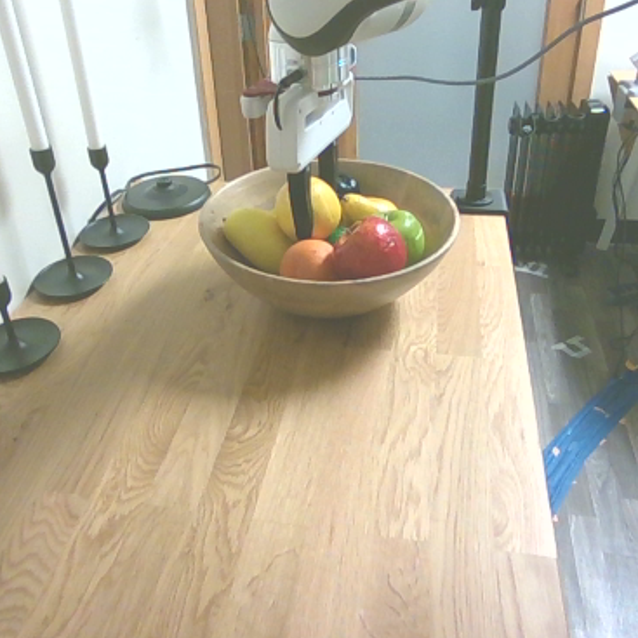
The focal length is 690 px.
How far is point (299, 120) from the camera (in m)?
0.701
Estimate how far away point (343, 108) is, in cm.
82.9
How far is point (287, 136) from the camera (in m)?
0.699
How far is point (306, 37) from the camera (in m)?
0.596
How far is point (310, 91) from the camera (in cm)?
72.7
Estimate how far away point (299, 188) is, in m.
0.764
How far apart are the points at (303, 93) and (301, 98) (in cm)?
1.4
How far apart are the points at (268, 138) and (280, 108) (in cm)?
3.5
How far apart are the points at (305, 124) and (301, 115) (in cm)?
2.1
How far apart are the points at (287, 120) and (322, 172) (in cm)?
17.1
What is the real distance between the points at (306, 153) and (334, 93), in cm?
8.1
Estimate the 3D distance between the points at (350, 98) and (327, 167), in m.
0.090
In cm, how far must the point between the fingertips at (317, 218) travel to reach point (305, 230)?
4.9
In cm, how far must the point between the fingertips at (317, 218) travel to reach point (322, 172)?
6.0
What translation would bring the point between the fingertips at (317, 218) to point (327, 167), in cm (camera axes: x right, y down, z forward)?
1.4, -6.3, 1.0
